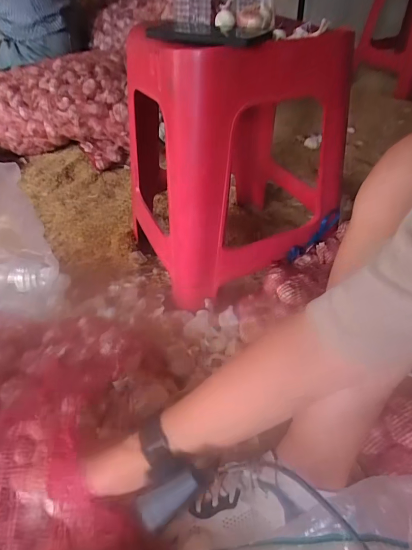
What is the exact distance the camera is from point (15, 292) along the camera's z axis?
745 millimetres

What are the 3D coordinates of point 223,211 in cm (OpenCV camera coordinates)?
(2.9, -10.1, 58.6)

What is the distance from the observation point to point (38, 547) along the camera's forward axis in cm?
39.5

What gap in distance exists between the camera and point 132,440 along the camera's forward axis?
386 mm

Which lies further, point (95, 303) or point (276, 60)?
point (95, 303)

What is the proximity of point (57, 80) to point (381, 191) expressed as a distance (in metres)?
1.171

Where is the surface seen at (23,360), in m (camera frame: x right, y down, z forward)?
(-0.285, 0.134, 0.577)

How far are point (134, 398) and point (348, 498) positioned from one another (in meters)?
0.333

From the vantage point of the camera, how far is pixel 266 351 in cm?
35.7

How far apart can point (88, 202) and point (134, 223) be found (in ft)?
0.832

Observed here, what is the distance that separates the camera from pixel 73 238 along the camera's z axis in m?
1.011

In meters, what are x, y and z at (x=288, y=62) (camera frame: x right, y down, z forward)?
(0.111, -0.284, 0.492)

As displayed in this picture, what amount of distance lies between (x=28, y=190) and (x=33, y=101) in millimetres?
321

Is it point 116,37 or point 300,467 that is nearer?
point 300,467

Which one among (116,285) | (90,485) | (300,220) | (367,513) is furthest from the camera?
(300,220)

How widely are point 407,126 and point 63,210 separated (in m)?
1.341

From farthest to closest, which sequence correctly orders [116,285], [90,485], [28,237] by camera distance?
[116,285] > [28,237] > [90,485]

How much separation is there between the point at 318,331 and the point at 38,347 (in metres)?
0.462

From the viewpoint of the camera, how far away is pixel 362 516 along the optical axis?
32.2cm

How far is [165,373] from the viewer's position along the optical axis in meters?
0.604

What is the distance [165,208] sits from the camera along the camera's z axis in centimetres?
109.4

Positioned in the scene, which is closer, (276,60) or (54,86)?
(276,60)

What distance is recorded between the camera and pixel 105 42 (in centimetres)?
174.4
